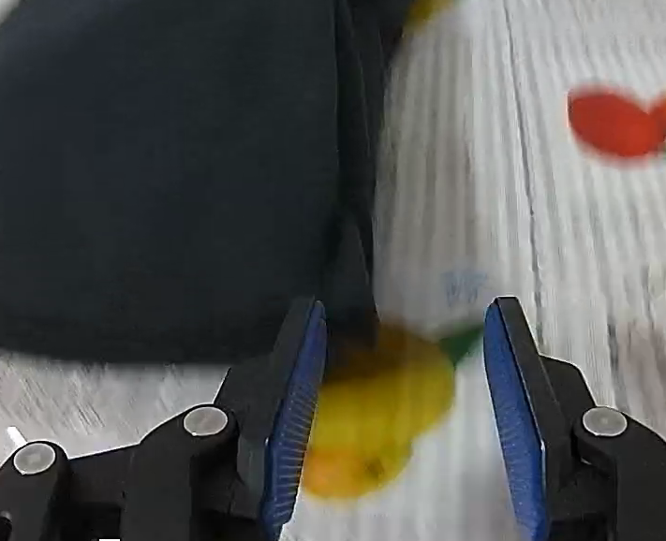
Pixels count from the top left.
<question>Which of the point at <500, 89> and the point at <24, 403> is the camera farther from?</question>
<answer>The point at <500, 89></answer>
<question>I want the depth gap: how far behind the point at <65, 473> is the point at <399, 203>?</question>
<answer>5.9 inches</answer>
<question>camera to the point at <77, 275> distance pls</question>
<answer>6.7 inches</answer>
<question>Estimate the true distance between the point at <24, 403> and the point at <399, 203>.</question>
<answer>6.6 inches</answer>
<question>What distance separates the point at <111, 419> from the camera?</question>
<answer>7.3 inches</answer>
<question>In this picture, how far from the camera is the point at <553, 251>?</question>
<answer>7.7 inches</answer>
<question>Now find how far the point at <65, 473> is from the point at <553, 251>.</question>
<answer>6.8 inches</answer>
